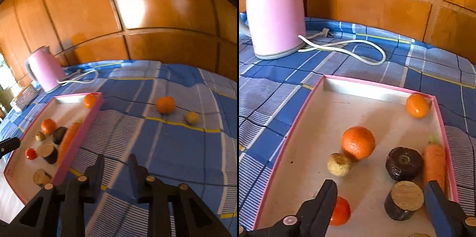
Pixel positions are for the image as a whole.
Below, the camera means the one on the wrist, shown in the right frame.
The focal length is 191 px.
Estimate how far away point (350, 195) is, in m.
0.195
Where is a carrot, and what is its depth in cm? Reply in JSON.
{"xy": [434, 165], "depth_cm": 20.9}
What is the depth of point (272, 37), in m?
0.341
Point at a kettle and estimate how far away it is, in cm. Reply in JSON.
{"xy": [273, 10], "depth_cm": 29.8}
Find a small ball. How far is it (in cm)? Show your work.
Position in the image: (338, 164)
Endpoints: (327, 160), (350, 169)
Size in the image = √((350 - 327)² + (169 - 160)²) = 25 px
Physical size ≈ 2.6 cm
Distance from the camera = focal length × physical size / size in the image = 191 × 2.6 / 25 = 19.9 cm
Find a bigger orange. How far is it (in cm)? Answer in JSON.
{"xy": [358, 142], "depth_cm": 20.5}
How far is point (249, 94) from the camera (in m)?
0.284
